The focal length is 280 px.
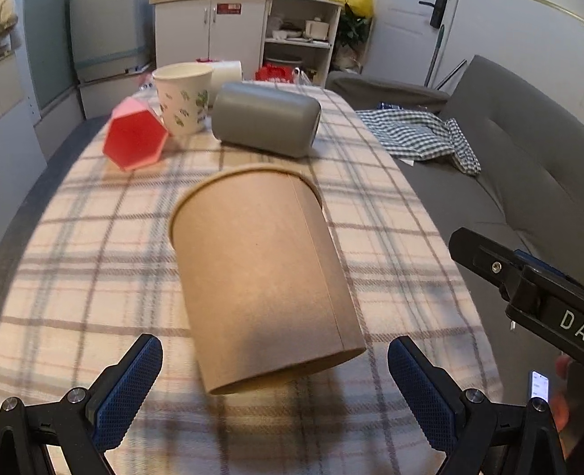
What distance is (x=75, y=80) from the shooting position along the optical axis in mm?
1192

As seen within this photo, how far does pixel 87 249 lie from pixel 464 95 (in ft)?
4.135

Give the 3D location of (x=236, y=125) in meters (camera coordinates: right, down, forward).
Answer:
(-0.055, -0.115, 0.262)

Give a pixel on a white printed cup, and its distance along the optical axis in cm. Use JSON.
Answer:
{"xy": [184, 97], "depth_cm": 26.1}

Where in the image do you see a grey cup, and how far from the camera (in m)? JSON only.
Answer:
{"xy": [267, 119], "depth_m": 0.253}

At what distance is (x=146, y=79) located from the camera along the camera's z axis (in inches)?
54.13

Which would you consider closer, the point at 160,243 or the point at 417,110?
the point at 160,243

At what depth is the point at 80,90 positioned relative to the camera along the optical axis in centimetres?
125.8

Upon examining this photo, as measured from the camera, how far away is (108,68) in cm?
123.6

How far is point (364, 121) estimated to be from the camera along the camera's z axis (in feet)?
2.890

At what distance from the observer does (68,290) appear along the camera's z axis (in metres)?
0.148

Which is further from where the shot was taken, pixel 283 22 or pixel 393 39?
pixel 283 22

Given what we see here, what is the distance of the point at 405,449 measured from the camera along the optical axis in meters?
0.116

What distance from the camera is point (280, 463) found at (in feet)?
0.350

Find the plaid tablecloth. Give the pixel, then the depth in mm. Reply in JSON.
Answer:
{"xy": [106, 266], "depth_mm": 168}

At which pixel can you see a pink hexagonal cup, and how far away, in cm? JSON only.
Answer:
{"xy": [135, 137], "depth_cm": 22.8}

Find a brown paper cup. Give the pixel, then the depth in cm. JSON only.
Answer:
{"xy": [263, 275], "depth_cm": 9.8}

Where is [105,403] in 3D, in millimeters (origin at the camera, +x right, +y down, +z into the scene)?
(-54, 48, 55)

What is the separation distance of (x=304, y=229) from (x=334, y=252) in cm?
2.0

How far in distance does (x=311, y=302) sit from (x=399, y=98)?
1.154 meters

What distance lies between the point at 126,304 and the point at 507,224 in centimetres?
96.7

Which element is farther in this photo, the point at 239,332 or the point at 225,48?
the point at 225,48
